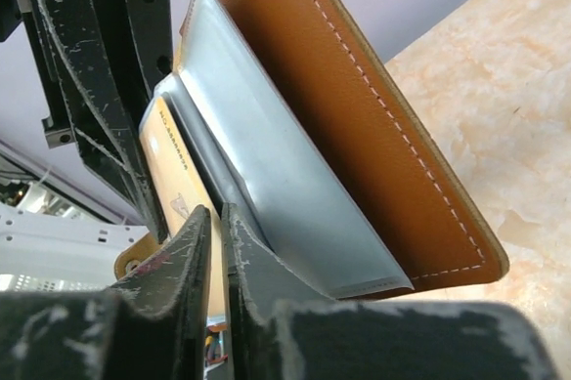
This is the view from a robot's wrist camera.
which one closer to gripper, the leather cover seen at (312,49) or the gold credit card? The gold credit card.
